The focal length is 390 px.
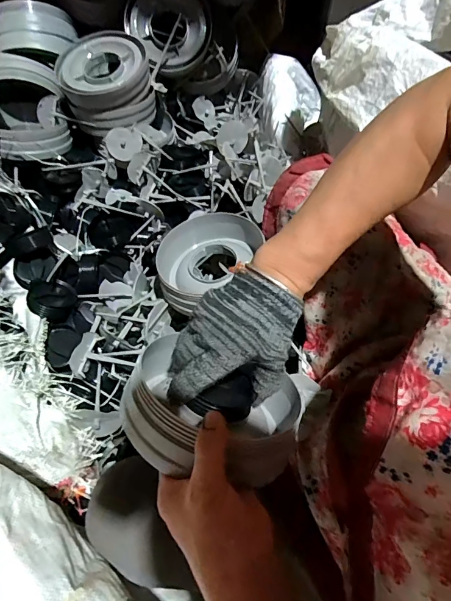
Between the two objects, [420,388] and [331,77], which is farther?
[331,77]

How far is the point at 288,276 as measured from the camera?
335 mm

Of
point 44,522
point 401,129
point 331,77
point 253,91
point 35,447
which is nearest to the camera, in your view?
point 401,129

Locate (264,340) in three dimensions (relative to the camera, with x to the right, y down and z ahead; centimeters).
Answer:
(3.2, 3.3, 32.2)

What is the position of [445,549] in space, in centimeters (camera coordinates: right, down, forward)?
(11.3, 12.8, 20.3)

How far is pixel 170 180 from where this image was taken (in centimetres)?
75.9

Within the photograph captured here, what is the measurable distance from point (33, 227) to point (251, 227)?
380 millimetres

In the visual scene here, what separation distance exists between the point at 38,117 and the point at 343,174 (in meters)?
0.699

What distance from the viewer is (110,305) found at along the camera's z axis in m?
0.641

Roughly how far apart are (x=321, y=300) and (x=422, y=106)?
0.258 metres

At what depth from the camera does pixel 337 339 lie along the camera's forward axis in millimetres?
496

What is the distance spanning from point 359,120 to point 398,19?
0.710ft

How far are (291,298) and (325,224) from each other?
68 mm

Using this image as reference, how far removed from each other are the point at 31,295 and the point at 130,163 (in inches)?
12.36

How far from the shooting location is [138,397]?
318 millimetres

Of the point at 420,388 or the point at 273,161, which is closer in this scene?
the point at 420,388

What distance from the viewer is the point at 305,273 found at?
0.335 metres

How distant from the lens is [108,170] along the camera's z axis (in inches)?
28.89

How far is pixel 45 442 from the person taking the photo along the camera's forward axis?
1.491 feet

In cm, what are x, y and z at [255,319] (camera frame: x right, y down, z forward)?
(2.4, 1.6, 32.1)

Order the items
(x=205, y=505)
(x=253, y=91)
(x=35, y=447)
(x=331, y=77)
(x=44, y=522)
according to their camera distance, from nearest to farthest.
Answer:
(x=205, y=505) → (x=44, y=522) → (x=35, y=447) → (x=331, y=77) → (x=253, y=91)

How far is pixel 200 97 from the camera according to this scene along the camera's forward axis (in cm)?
85.0

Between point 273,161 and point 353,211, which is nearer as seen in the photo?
point 353,211
